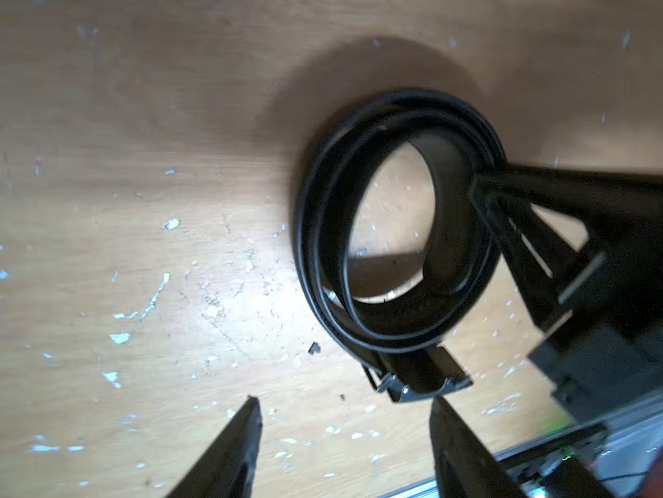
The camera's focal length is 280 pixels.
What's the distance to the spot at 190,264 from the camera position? It's 0.159 m away.
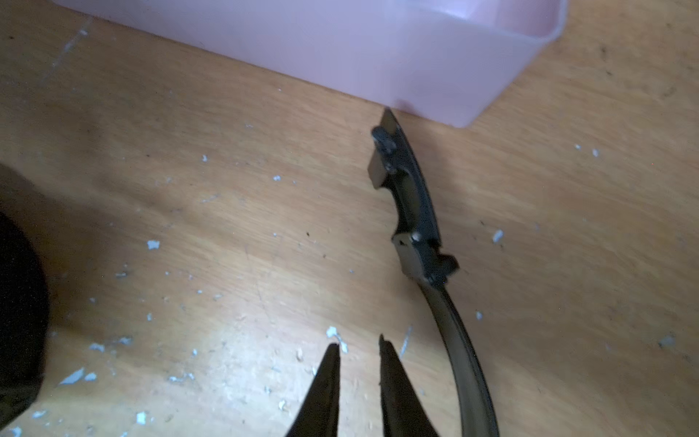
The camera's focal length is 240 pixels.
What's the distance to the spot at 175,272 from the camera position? It's 0.147 m away.
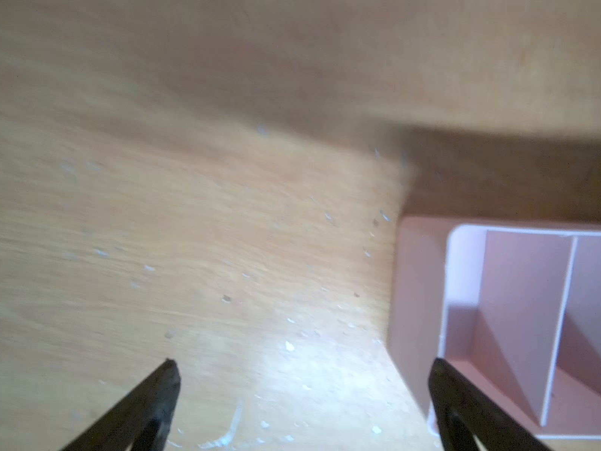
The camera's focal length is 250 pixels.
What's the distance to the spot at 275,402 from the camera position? It's 0.220 m away.
